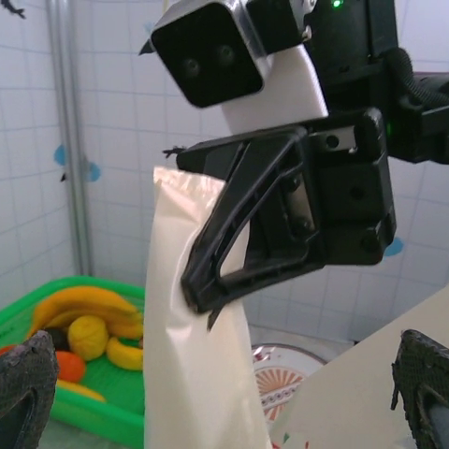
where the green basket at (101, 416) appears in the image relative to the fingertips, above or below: below
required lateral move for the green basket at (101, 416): left
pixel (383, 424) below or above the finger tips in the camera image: below
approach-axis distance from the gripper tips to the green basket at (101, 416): 20.5cm
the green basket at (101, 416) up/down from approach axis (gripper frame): 32.1cm down
